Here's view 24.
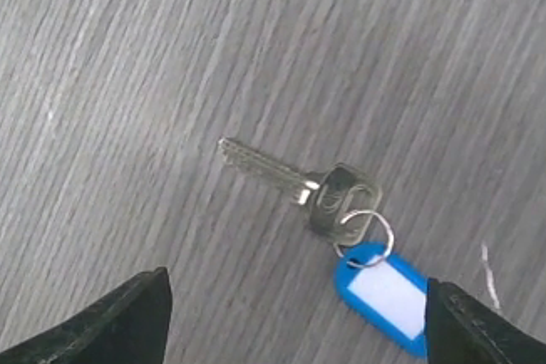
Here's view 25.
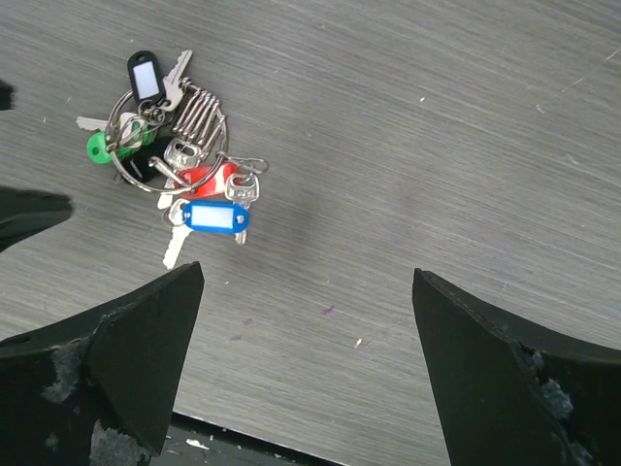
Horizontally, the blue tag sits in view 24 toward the right.
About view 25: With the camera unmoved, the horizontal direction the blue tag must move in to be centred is right.
